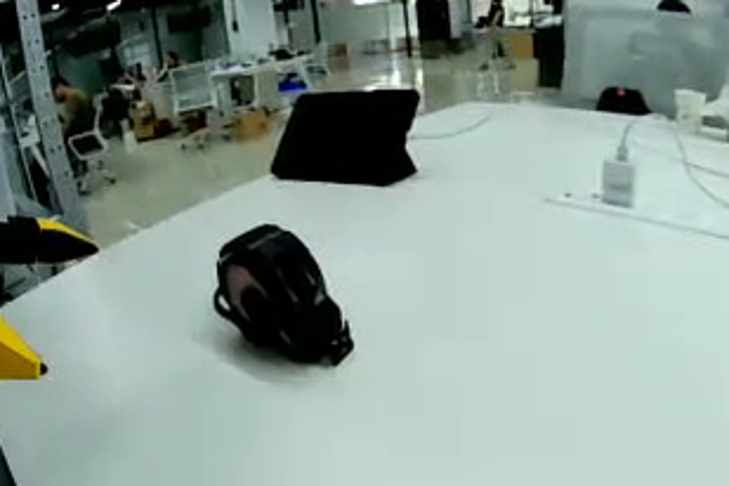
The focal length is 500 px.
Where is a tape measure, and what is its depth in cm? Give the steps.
Location: (279, 296)
Endpoints: (240, 237), (306, 362)
Size in pixels = √((306 − 240)² + (362 − 237)²) = 141 px
Physical size ≈ 9.7 cm
Distance from the camera = focal length × physical size ÷ size in pixels = 500 × 9.7 ÷ 141 = 34.4 cm
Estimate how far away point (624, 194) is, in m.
0.53
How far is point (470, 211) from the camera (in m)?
0.56
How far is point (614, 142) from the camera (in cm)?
78.6
